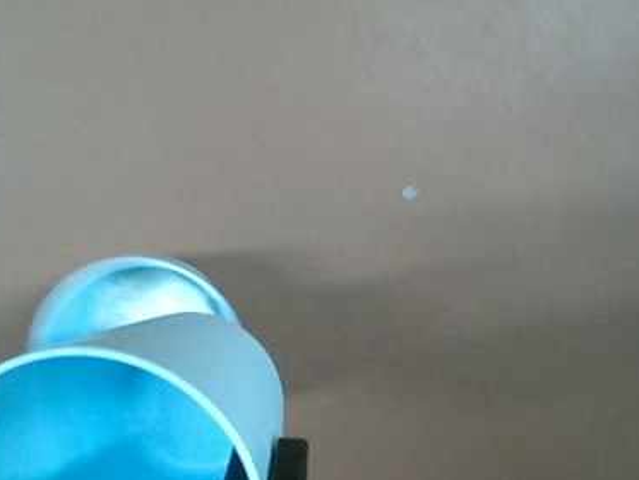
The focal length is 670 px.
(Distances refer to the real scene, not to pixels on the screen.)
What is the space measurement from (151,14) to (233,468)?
0.768ft

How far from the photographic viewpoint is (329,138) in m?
0.326

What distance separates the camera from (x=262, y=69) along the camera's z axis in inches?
12.54

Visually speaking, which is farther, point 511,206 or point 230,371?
point 511,206

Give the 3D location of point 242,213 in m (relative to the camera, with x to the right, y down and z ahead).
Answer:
(-0.038, -0.013, 0.325)

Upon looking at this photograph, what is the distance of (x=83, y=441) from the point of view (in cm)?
18.4

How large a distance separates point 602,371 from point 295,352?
166mm

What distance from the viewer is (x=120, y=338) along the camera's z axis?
0.519 ft

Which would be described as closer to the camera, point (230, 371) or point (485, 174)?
point (230, 371)

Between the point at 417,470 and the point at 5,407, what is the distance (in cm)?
24.3

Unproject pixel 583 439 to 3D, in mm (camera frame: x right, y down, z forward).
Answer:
(144, 109, 360)

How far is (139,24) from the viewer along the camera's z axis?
1.016ft

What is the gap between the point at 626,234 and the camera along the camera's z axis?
1.150 ft

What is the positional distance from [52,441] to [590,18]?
0.311 metres

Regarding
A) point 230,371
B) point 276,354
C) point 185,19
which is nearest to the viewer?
point 230,371

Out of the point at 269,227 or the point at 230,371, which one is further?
the point at 269,227

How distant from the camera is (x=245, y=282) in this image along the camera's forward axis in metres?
0.328

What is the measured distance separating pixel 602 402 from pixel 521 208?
0.382 feet

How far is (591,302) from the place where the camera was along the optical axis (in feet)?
1.155

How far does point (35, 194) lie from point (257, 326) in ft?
0.406

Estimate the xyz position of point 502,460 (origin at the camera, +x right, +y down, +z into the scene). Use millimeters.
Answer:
(98, 118, 355)

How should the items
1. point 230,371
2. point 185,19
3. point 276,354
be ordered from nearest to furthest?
1. point 230,371
2. point 185,19
3. point 276,354

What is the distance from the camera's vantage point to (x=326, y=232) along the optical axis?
0.331 meters
